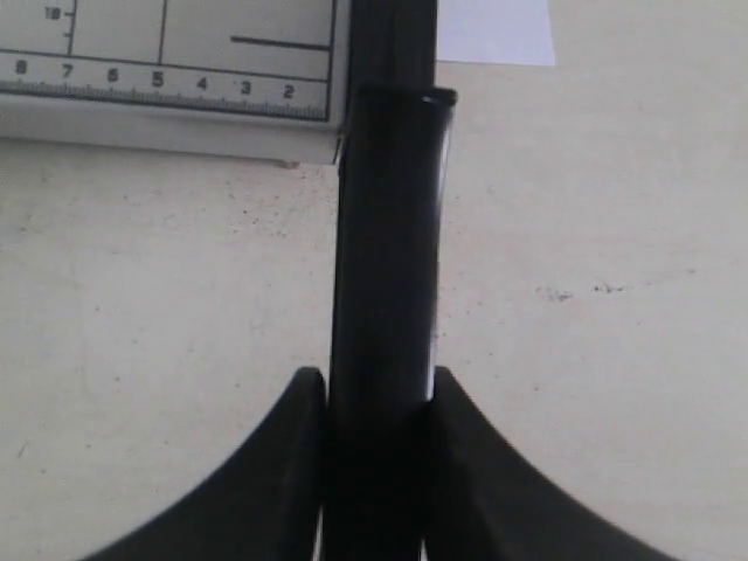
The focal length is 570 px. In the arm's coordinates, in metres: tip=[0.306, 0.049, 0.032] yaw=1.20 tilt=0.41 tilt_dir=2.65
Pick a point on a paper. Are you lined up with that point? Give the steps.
Paper: at (499, 32)
Where the gripper would land: (369, 409)
Gap right in the picture ≈ 0.044 m
Gap up in the picture ≈ 0.106 m
Picture right, in the arm's axes = (cos(yaw), sin(yaw)) = (cos(1.20), sin(1.20)) = (0.362, 0.932)
Picture up, in the arm's axes = (-sin(yaw), cos(yaw)) = (-0.932, 0.362)
Move = gap right * picture right + gap up * picture up = 0.044 * (0.362, 0.932) + 0.106 * (-0.932, 0.362) = (-0.083, 0.079) m
Target = tip + move = (0.306, 0.049) + (-0.083, 0.079) = (0.223, 0.128) m
Length of the move = sqrt((-0.083)^2 + 0.079^2) = 0.115 m
Lined up (within 0.02 m)? 0.115 >= 0.02, so no
